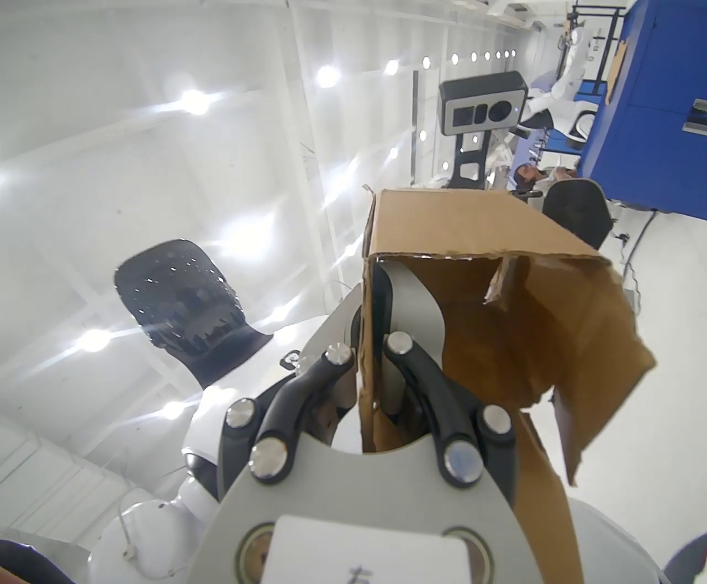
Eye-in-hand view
which nearer the spot at (x=531, y=237) vs the spot at (x=277, y=136): The spot at (x=531, y=237).
the spot at (x=315, y=37) camera range: 344 cm.
camera depth of the spot at (x=208, y=189): 311 cm.
the spot at (x=309, y=249)/the spot at (x=112, y=186) farther from lens: The spot at (x=309, y=249).
depth reading for the spot at (x=616, y=69): 91 cm.
